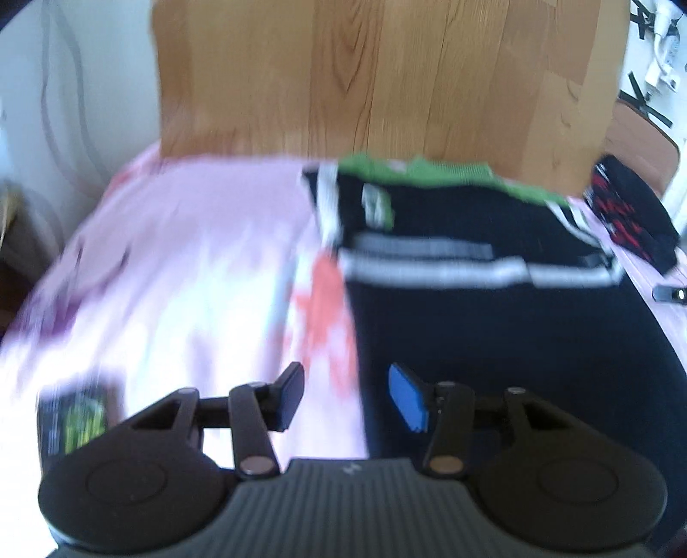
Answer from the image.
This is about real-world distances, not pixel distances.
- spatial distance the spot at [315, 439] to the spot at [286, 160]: 38.7 centimeters.
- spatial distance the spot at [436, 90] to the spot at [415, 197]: 21.6 centimeters.
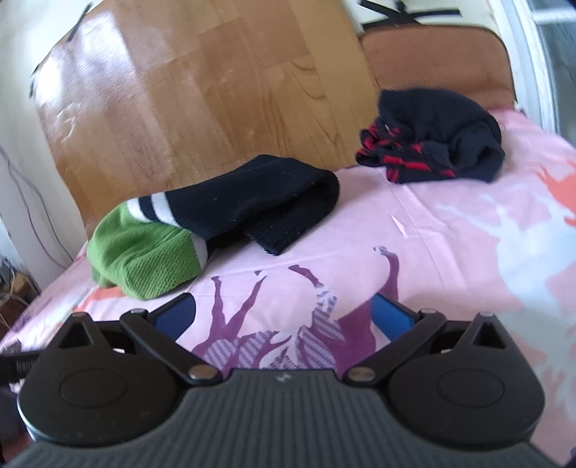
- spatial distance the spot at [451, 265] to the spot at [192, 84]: 47.8 centimeters.
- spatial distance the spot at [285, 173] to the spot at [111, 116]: 42.8 centimeters.
